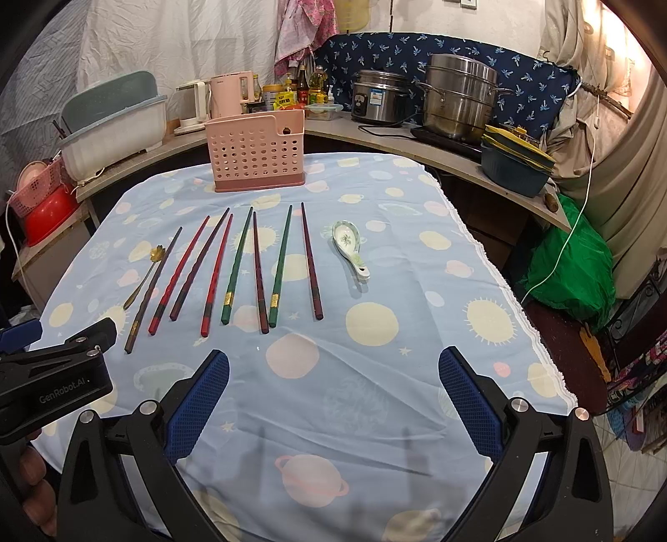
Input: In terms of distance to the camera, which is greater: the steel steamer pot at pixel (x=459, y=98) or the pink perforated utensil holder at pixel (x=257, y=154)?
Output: the steel steamer pot
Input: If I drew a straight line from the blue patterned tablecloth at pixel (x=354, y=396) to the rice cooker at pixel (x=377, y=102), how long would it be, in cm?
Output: 110.7 cm
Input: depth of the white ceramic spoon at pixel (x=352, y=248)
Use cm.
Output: 33.3 cm
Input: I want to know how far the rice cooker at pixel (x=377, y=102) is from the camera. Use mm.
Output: 893 mm
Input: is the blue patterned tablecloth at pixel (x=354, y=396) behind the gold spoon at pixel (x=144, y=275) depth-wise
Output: no
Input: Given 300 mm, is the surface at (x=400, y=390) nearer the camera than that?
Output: yes
